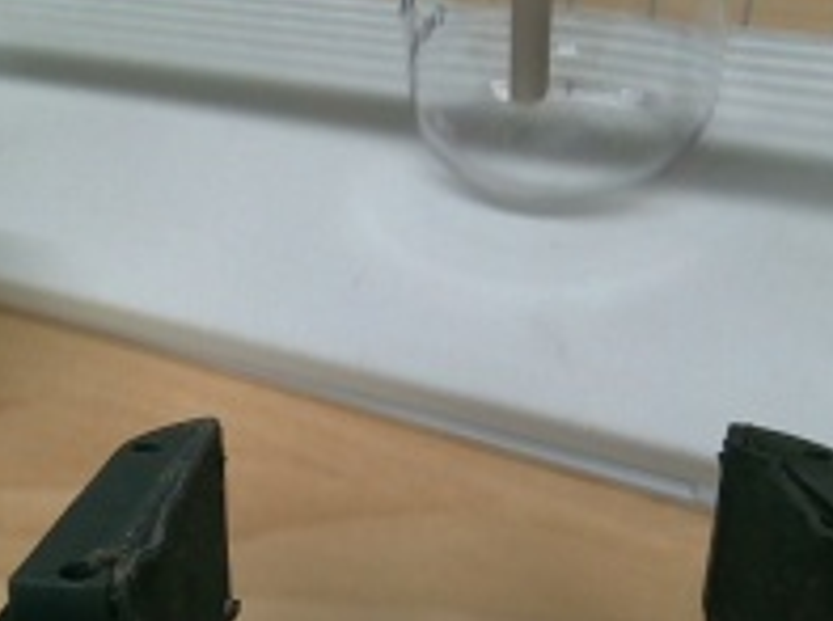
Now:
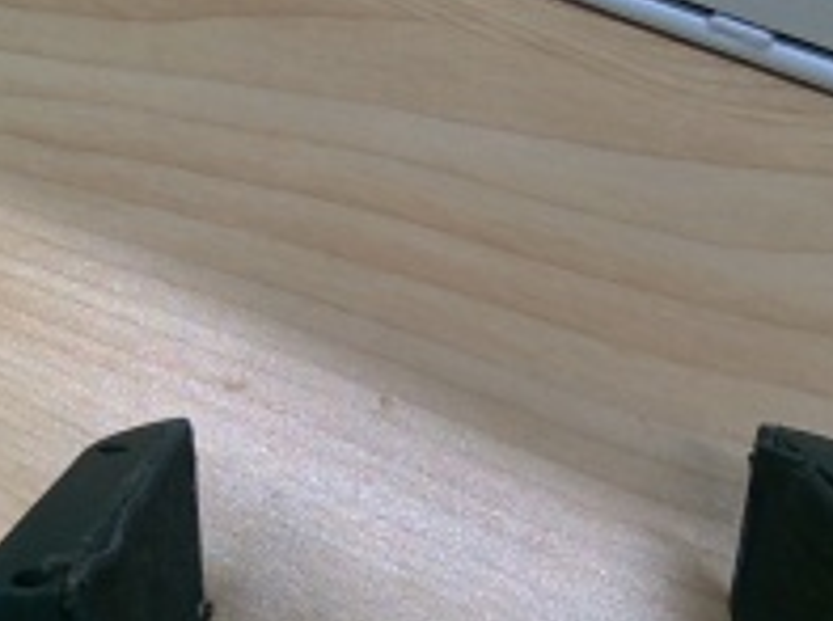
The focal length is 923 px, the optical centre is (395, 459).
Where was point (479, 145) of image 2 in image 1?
out of view
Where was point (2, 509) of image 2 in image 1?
out of view
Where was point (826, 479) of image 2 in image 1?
on the gripper
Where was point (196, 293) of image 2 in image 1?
out of view
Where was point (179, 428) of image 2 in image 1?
on the gripper
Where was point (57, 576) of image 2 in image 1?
on the gripper
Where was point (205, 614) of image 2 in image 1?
on the gripper
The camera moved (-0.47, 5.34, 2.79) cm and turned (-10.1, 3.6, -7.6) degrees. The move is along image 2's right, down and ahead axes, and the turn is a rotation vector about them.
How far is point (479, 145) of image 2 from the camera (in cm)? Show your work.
In image 1: out of view, so can't triangulate
Estimated depth ≈ 14.3 cm
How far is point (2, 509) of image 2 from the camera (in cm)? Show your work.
In image 1: out of view, so can't triangulate
Estimated depth ≈ 11.2 cm
